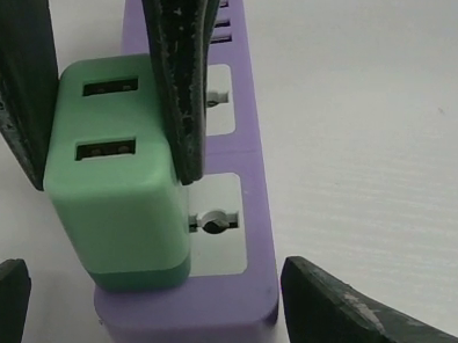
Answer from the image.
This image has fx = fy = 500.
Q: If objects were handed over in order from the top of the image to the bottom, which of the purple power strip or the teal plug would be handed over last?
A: the purple power strip
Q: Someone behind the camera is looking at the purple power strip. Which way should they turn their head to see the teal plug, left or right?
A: left
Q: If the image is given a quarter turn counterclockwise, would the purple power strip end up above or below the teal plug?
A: above
